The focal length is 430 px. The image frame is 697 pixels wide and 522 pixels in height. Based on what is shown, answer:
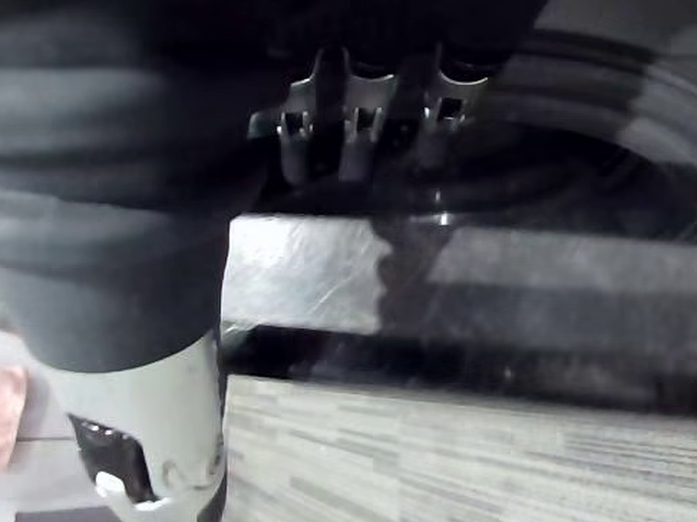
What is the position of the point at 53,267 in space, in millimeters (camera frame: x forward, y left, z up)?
(49, 35, -1)

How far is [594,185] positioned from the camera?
12.0cm

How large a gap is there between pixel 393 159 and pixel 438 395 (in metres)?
0.070

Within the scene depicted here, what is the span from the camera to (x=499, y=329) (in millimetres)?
133

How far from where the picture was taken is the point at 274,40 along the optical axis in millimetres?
56

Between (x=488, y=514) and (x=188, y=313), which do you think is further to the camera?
(x=488, y=514)

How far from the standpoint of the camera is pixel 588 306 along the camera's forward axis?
12.7cm

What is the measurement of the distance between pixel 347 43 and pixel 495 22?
0.022 m

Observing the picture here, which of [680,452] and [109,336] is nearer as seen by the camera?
[109,336]

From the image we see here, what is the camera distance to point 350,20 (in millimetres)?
64

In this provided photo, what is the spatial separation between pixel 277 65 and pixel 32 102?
0.096ft

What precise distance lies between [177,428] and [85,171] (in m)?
0.049

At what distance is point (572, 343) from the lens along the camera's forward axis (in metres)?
0.127

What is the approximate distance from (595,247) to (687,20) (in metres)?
0.075

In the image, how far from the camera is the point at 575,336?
0.127 metres

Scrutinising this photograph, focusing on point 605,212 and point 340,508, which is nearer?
point 605,212

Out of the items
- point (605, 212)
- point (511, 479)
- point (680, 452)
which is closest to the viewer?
point (605, 212)

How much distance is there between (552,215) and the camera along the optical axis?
0.129m

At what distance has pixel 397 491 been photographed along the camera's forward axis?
852 mm

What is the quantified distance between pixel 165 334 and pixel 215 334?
0.038ft

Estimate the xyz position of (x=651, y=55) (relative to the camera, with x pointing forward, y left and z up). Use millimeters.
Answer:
(68, -45, 31)

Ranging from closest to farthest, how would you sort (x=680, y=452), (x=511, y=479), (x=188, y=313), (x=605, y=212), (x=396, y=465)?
(x=188, y=313) < (x=605, y=212) < (x=680, y=452) < (x=511, y=479) < (x=396, y=465)

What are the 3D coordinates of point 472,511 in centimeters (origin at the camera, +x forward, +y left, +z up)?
(73.0, -20.3, -41.2)
